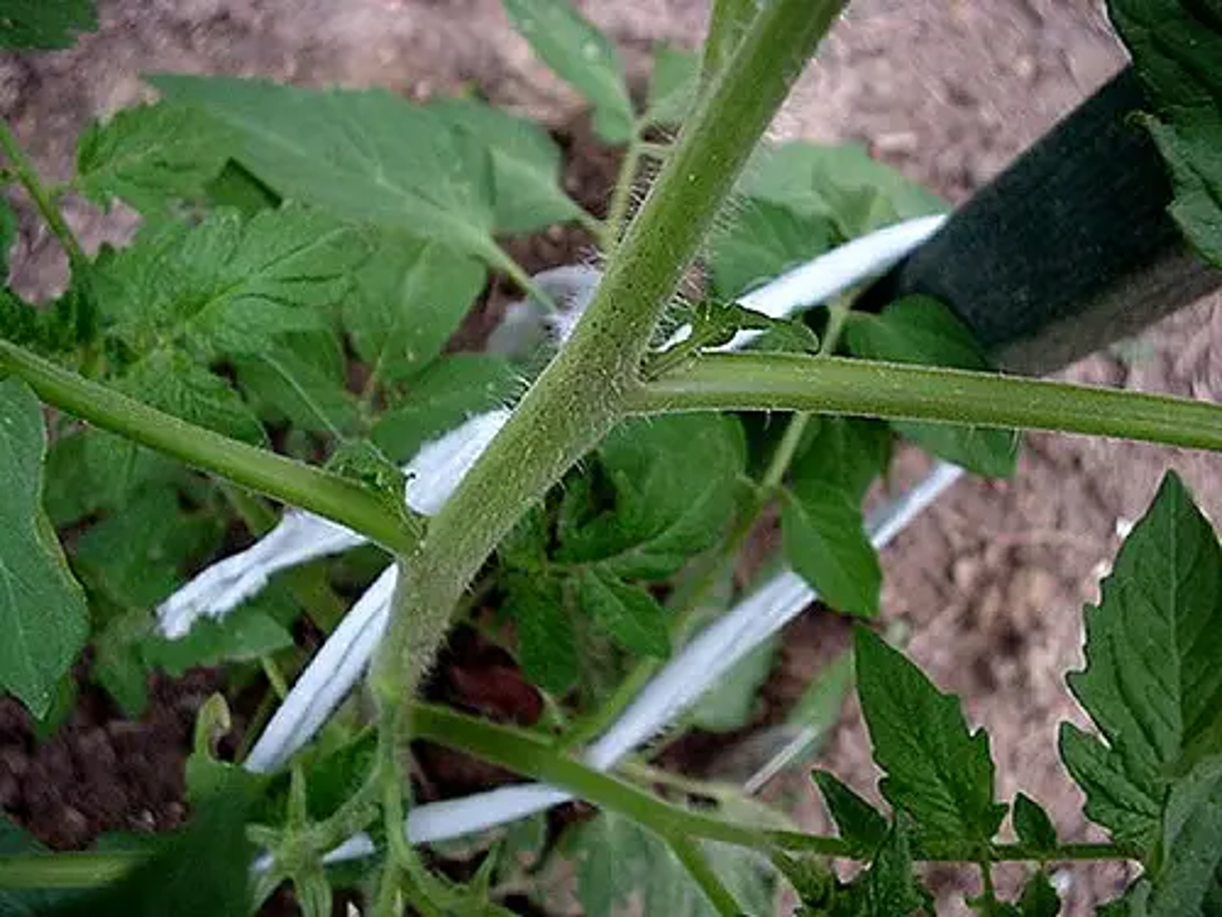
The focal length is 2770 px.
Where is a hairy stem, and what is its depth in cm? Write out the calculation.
Position in the image: (675, 817)
Endpoints: (416, 734), (1135, 857)
Span in the image = √((1135 − 416)² + (857 − 734)²) = 729 px
Physical span ≈ 13.3 cm
Depth = focal length × physical span / span in the image = 2770 × 13.3 / 729 = 50.5 cm
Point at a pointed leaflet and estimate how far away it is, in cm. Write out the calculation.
Position in the image: (358, 155)
Endpoints: (152, 79), (494, 211)
Span in the image = √((494 − 152)² + (211 − 79)²) = 367 px
Physical span ≈ 7.3 cm
Depth = focal length × physical span / span in the image = 2770 × 7.3 / 367 = 55.1 cm
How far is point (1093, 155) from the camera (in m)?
0.470
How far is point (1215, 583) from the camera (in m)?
0.421
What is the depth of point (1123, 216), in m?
0.467
